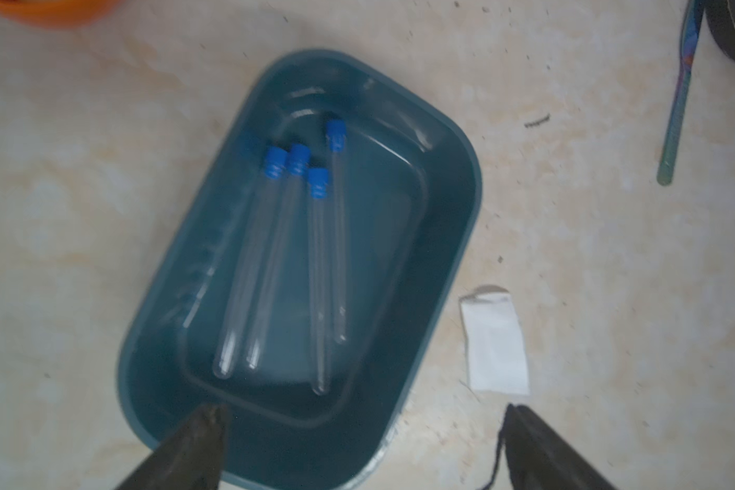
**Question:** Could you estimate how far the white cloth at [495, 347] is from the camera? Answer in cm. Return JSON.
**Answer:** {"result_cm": 30.3}

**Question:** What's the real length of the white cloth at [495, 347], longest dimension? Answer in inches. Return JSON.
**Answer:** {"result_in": 3.2}

